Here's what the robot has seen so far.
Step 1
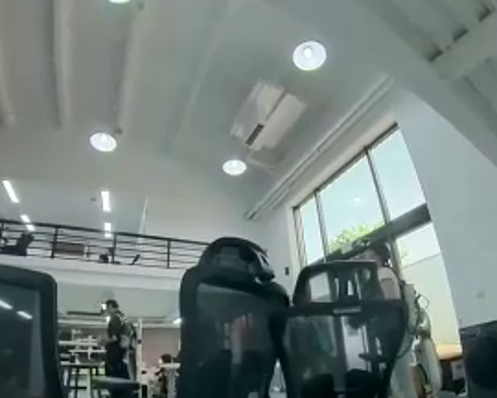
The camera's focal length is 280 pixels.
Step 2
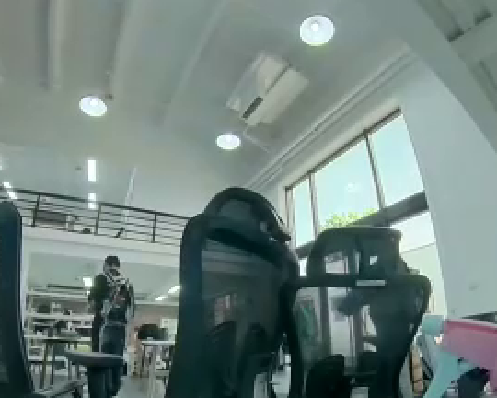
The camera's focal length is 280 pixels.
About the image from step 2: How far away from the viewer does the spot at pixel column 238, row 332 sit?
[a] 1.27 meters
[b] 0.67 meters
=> [b]
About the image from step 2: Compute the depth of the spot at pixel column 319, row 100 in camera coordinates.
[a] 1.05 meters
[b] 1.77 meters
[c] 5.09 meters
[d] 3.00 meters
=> [c]
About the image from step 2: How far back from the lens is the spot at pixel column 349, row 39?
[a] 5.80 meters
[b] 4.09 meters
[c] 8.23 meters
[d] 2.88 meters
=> [b]
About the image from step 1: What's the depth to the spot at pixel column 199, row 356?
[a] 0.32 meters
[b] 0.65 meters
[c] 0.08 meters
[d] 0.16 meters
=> [b]
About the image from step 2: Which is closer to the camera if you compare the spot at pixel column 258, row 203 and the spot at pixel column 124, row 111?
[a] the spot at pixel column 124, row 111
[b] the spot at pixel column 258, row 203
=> [b]
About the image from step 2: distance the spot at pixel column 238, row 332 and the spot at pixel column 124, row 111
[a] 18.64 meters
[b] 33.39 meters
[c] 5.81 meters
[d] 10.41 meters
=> [c]
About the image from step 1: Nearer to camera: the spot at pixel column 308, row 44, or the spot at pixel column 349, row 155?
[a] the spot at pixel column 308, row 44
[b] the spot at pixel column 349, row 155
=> [a]
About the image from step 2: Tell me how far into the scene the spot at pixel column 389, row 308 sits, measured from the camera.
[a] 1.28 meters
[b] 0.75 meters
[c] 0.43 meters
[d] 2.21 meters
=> [b]
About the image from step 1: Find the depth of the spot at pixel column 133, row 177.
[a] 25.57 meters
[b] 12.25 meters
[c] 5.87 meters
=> [c]
